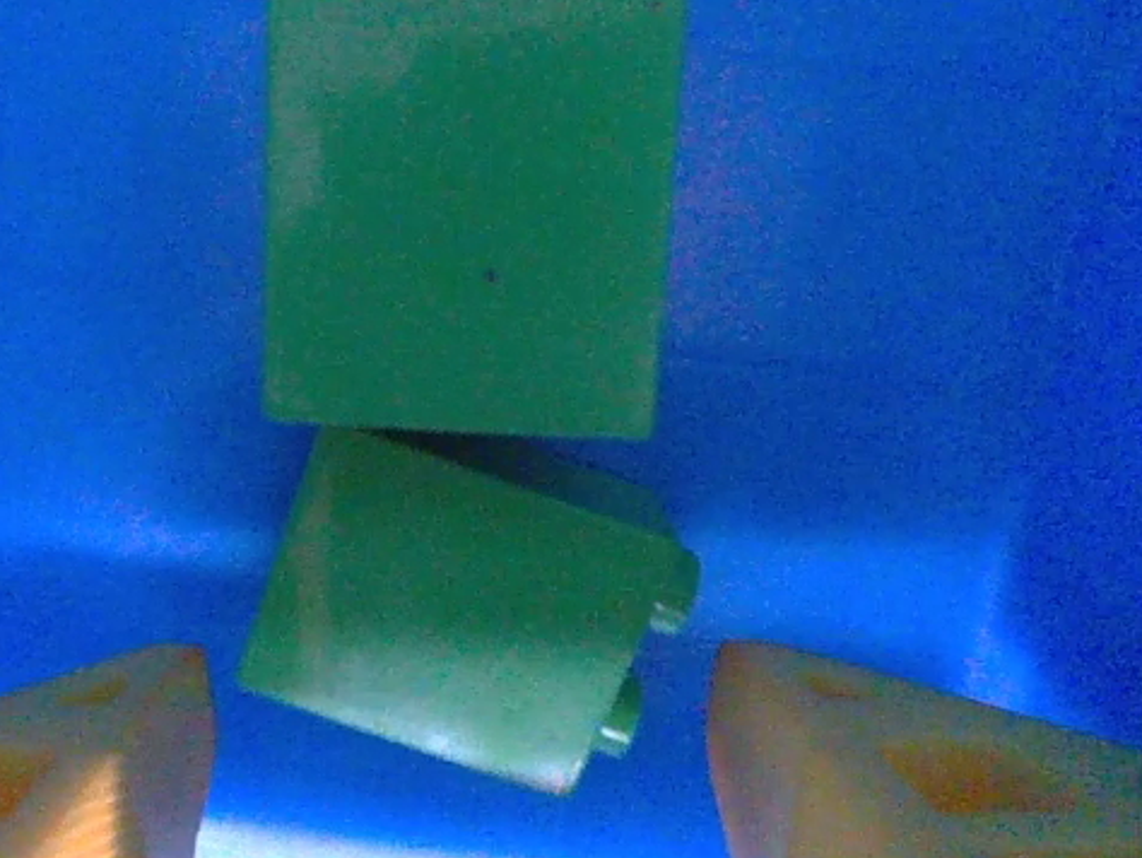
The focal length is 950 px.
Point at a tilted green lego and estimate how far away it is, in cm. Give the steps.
Location: (466, 610)
Edge pixels: (285, 534), (637, 653)
Span in pixels = sqrt((637 - 285)^2 + (653 - 534)^2) = 372 px
Actual span: about 3.6 cm
Distance = focal length * actual span / span in pixels = 950 * 3.6 / 372 = 9.2 cm
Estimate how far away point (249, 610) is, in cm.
11.2
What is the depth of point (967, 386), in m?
0.104
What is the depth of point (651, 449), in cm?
10.7
